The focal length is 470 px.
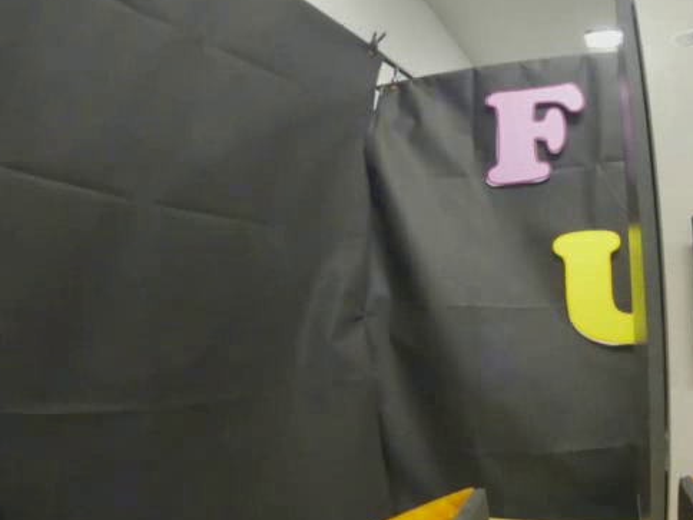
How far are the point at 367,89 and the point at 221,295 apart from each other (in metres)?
0.790

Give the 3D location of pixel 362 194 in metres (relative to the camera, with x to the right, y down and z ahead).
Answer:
(0.038, -0.191, 1.197)

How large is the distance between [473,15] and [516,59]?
0.543 metres

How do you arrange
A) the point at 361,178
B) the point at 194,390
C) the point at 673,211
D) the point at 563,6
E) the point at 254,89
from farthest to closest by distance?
the point at 563,6, the point at 361,178, the point at 254,89, the point at 194,390, the point at 673,211

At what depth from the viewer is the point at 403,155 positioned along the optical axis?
120.0cm

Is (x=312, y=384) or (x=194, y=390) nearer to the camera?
(x=194, y=390)

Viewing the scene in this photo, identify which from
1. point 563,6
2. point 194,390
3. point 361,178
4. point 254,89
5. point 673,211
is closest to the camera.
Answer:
point 673,211

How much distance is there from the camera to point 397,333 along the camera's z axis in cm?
106.8

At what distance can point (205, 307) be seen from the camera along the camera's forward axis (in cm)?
82.6

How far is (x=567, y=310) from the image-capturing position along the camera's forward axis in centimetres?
89.3

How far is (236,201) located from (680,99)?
794 mm

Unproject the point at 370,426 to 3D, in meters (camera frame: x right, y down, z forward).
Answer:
(0.025, 0.442, 1.048)

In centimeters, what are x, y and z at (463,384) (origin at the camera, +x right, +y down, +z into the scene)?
(24.2, 31.6, 96.8)

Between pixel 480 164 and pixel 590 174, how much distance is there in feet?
0.949

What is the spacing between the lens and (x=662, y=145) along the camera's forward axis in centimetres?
31.1

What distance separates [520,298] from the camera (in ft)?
3.115

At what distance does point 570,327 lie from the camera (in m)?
0.876

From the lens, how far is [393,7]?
1957mm

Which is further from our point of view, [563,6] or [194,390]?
[563,6]

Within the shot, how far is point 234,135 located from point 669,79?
80.4 centimetres

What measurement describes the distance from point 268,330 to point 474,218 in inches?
22.16

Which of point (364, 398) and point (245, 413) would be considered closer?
point (245, 413)

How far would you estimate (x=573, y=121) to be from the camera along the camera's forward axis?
39.53 inches
